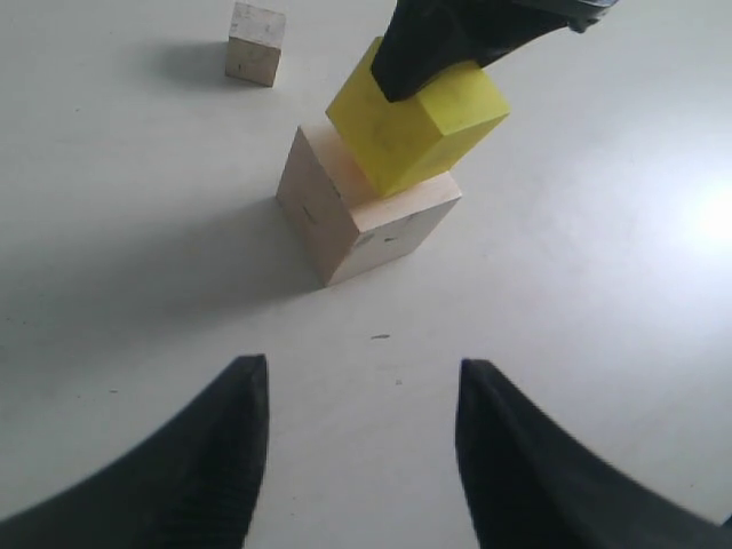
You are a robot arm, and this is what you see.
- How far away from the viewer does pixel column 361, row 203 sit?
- Maybe 32.4 centimeters.
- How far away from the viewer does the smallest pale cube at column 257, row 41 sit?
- Maybe 41.4 centimeters.
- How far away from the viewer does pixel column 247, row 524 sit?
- Maybe 10.4 centimeters.
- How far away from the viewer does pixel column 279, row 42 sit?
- Maybe 42.0 centimeters.
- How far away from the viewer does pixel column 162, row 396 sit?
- Maybe 31.7 centimeters.
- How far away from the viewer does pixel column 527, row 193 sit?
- Maybe 48.2 centimeters.
